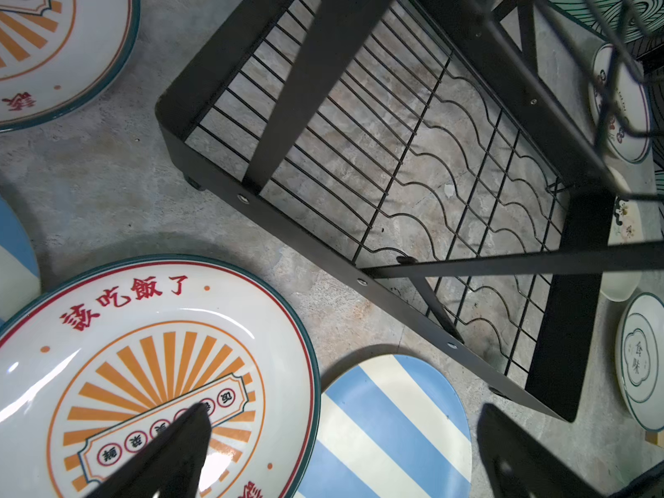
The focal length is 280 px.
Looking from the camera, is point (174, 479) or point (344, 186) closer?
point (174, 479)

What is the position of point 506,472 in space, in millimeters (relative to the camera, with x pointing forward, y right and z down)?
(76, 49, 59)

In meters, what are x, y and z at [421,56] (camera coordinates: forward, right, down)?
(0.309, 0.099, -0.198)

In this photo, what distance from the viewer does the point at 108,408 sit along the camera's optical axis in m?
0.182

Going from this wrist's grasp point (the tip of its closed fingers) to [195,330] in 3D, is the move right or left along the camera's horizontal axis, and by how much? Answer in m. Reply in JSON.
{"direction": "left", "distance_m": 0.100}

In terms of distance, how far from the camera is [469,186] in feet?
1.039

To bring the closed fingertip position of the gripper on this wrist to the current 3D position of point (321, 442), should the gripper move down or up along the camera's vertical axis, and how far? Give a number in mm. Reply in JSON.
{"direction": "down", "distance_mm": 98}

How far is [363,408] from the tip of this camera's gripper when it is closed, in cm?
17.7

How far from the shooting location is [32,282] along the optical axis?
0.171 metres

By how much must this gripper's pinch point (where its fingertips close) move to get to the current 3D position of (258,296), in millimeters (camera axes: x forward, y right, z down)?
(116, -57, -20)

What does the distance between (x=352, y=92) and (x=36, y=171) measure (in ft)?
0.796

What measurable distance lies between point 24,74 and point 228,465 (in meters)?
0.273

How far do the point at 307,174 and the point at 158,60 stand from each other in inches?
5.22

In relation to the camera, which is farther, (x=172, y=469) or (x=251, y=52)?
(x=251, y=52)

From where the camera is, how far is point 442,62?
321 mm

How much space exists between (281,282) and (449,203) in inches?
7.80

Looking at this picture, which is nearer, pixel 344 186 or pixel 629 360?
pixel 344 186

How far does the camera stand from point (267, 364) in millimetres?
218

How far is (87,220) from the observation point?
0.632 feet

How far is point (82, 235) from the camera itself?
19.1 cm

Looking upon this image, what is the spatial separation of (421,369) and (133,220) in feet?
0.879

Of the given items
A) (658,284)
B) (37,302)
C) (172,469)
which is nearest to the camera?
(172,469)

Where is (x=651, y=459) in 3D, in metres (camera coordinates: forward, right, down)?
(0.433, 0.533, 0.326)

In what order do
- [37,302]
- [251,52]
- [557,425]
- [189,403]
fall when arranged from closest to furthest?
1. [37,302]
2. [189,403]
3. [251,52]
4. [557,425]

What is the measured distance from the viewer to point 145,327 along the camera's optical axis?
0.193 metres

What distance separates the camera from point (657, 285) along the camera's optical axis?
0.492m

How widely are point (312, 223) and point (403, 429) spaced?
0.201 m
